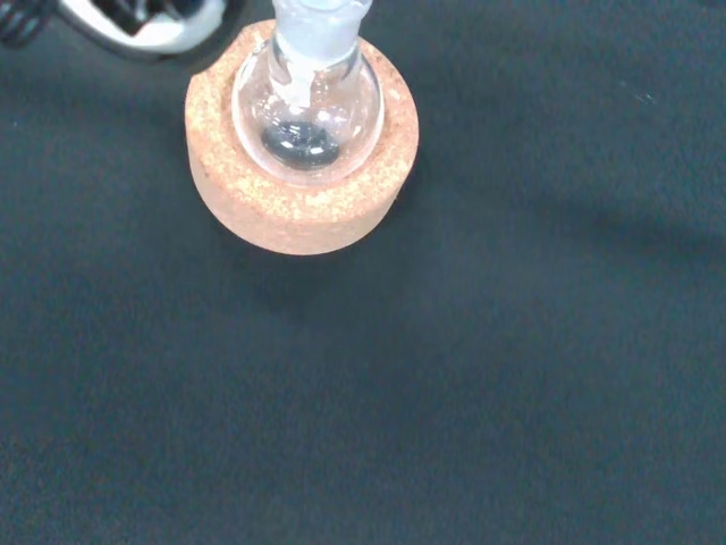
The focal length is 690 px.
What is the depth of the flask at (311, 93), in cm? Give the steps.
Real size ≈ 4.8 cm
Endpoints: (233, 93), (381, 93)
Apparent size = 381 - 233 = 148 px
Distance from the camera = focal length × real size / apparent size = 690 × 4.8 / 148 = 22.4 cm
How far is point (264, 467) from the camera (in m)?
0.223
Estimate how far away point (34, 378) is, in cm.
21.8
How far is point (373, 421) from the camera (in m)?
0.235
